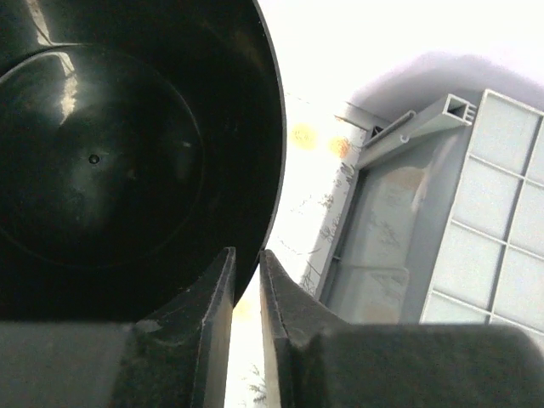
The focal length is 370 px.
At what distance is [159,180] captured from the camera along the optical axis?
0.222 m

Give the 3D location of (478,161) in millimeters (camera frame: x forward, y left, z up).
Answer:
(267, -147, 30)

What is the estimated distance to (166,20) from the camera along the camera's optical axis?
0.592 feet

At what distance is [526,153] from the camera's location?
0.274 m

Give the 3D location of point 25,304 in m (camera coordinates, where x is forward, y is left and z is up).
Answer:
(0.180, 0.127, -0.052)

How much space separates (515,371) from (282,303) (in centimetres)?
5.8

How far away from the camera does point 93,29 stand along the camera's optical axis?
7.54 inches

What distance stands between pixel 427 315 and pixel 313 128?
245 millimetres

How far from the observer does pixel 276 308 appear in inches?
3.29

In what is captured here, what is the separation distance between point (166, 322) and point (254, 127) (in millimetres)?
124

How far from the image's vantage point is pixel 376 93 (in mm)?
398

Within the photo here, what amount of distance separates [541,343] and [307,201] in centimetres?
23.3

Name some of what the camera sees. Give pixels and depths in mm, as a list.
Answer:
- bucket [87,153]: 216 mm

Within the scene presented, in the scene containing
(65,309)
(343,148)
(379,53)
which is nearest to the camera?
(65,309)

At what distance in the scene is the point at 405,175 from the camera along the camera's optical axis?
0.320 m

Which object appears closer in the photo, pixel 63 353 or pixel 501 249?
pixel 63 353

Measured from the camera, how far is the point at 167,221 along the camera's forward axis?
0.220 meters

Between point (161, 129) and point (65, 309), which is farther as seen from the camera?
point (161, 129)
